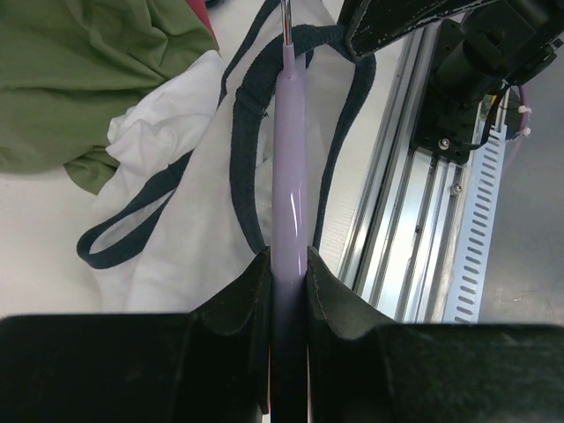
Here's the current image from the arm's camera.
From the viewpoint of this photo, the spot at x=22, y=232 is 0.299 m away.
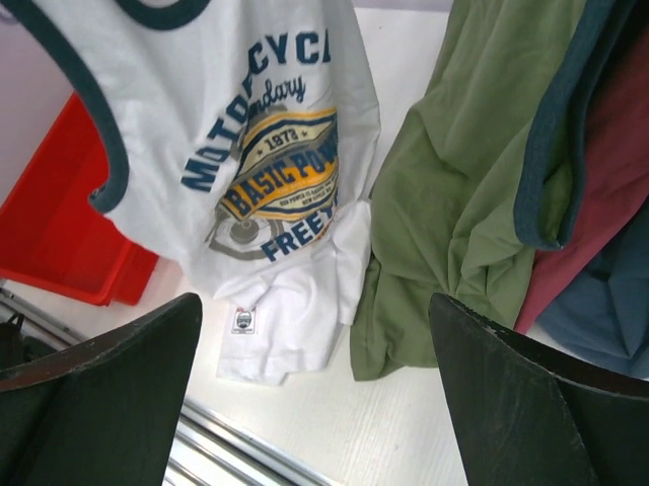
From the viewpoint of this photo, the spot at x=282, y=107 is 0.358 m away.
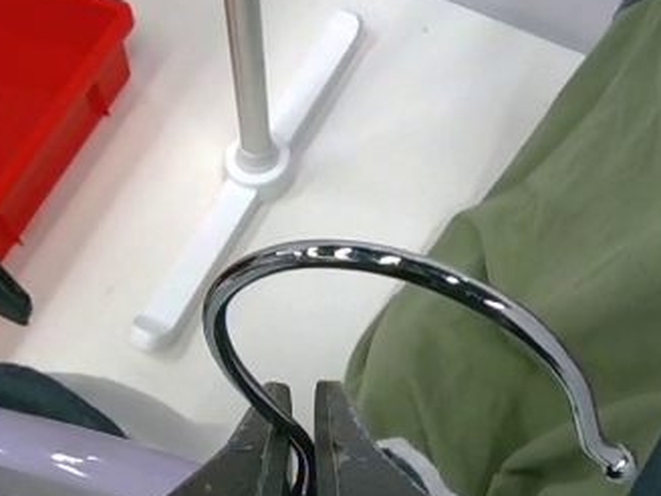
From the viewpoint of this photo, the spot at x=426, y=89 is 0.734 m away.
